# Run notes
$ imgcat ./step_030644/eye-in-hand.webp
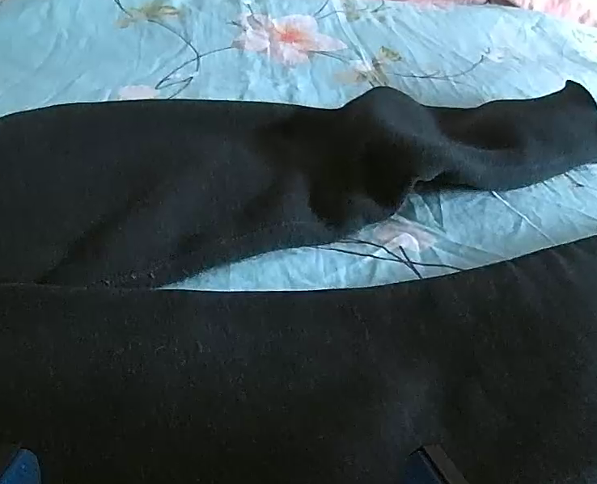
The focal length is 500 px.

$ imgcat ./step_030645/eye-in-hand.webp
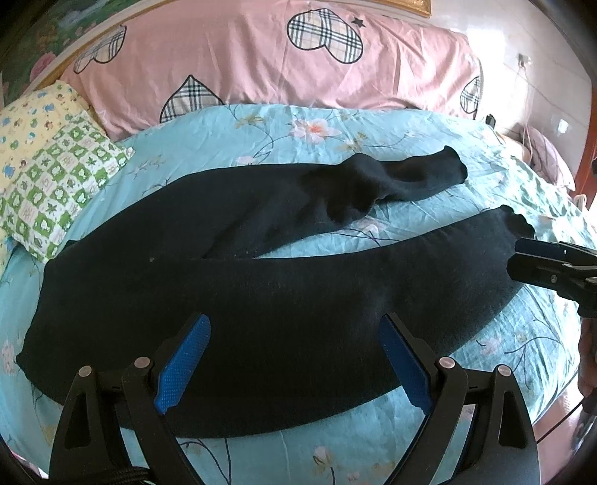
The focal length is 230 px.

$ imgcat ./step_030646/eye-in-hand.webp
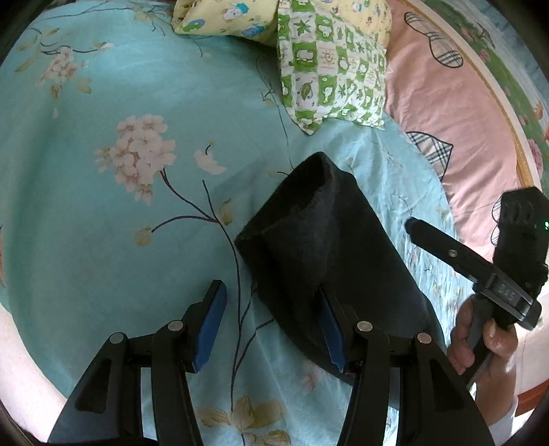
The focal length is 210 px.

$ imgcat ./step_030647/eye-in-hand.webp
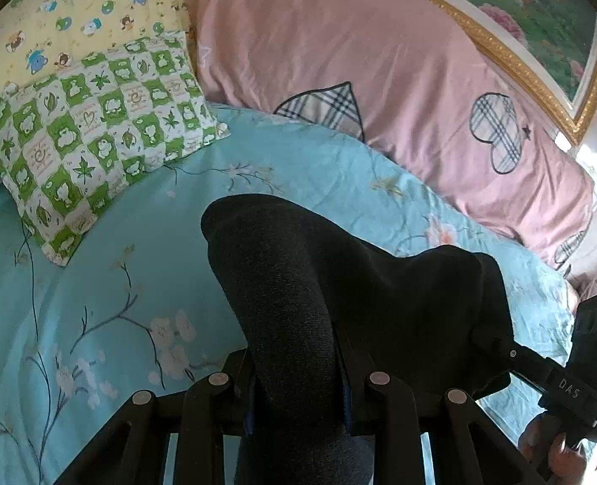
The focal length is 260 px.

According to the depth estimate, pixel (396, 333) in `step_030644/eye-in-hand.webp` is 20.1 cm from the camera.
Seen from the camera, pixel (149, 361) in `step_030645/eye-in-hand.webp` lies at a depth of 6.8 cm.
